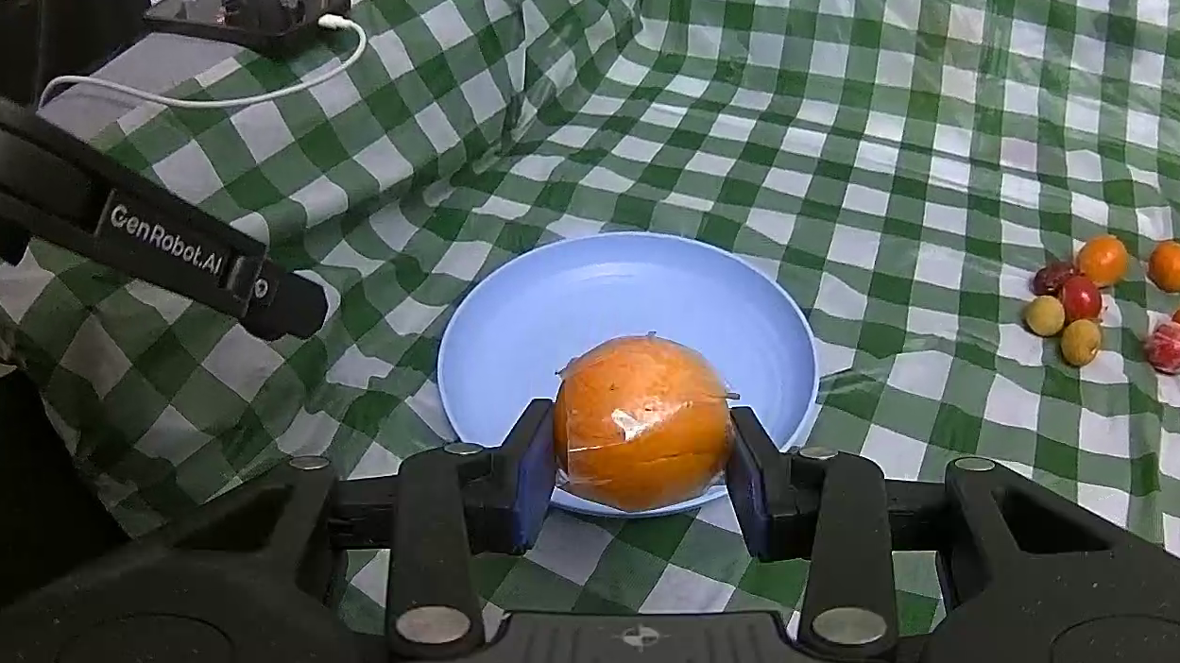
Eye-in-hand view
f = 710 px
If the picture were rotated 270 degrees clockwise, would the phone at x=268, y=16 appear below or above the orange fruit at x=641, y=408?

below

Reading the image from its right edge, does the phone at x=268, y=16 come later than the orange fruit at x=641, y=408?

yes

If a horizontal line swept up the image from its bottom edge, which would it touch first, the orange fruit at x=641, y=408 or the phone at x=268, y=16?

the orange fruit

